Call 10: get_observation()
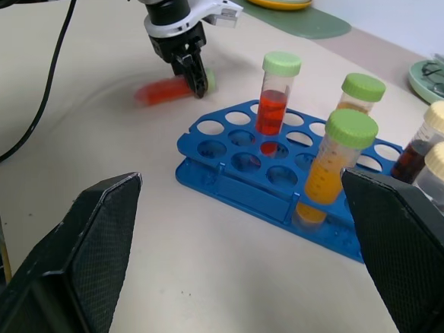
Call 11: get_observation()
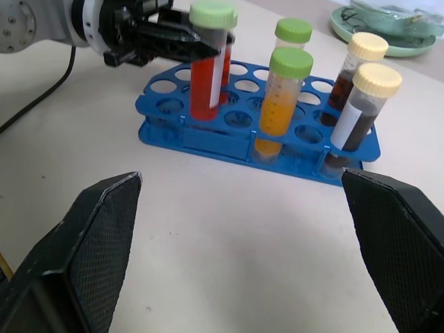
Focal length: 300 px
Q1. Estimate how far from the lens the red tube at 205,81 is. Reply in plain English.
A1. The camera is 263 millimetres from the red tube at 205,81.

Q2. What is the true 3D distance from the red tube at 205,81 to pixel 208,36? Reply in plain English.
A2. Just about 44 millimetres.

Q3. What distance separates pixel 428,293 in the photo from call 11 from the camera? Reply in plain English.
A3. Estimated at 64 millimetres.

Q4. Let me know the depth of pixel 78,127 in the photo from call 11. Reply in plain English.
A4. I'd estimate 318 millimetres.

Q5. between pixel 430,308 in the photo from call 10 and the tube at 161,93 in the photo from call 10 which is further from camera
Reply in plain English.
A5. The tube at 161,93 in the photo from call 10 sits farther back.

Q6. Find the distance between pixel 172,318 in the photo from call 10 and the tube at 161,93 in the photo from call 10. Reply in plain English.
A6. The distance is about 273 millimetres.

